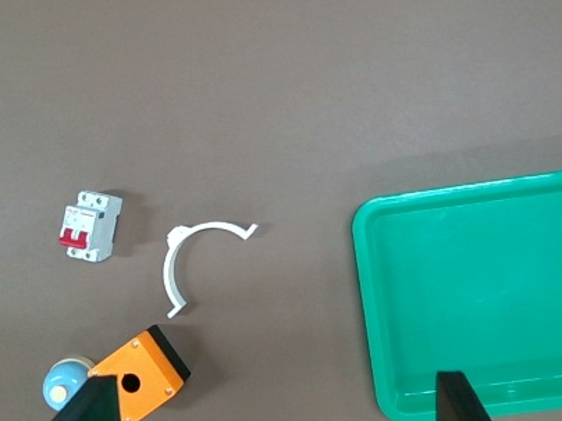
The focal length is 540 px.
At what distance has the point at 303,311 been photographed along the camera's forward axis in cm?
65.0

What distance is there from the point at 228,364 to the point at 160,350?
0.08m

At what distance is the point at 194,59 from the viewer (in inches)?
25.61

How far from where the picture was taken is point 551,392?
59.8cm

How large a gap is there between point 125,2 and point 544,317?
0.62 m

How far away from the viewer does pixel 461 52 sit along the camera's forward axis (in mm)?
607

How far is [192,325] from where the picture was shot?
67.1 centimetres

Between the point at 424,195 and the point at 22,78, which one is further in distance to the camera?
the point at 22,78

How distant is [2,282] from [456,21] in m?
0.64

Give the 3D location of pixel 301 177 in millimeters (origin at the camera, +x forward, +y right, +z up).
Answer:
(641, 25, 40)

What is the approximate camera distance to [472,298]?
0.62 m

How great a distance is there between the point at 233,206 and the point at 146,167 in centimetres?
11.7

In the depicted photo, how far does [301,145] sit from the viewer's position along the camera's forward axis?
0.64 meters

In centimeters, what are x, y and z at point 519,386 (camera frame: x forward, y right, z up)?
(61.1, 27.5, -20.4)

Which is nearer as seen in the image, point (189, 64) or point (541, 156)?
point (541, 156)

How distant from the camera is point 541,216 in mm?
602

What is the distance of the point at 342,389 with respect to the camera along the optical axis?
2.130 feet

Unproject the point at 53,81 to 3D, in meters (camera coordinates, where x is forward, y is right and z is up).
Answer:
(0.676, -0.281, 0.161)

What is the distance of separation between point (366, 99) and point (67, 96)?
1.208ft

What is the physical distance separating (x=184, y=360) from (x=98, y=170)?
25.7cm
